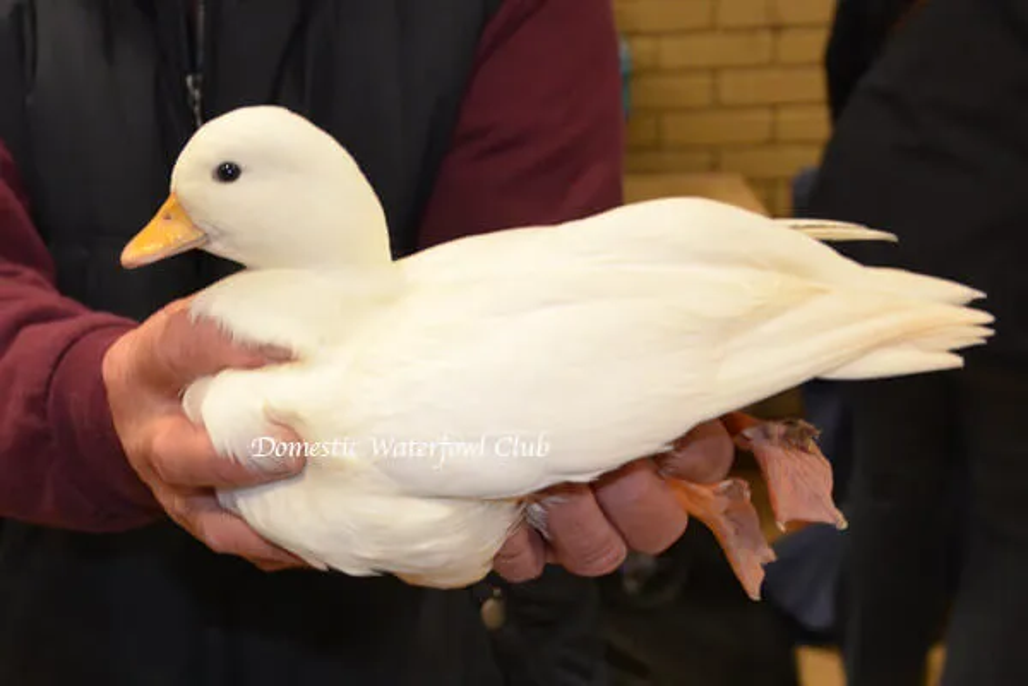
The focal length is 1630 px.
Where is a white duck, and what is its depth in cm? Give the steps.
Position in the image: (508, 347)
Edges: (124, 258), (980, 340)
Size in pixels = √((980 − 124)² + (340 − 258)²) = 860 px
Physical size ≈ 30.0 cm
Distance = focal length × physical size ÷ size in pixels = 1630 × 30.0 ÷ 860 = 56.9 cm
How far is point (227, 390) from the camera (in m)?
0.573
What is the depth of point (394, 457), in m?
0.553
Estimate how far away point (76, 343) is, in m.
0.620
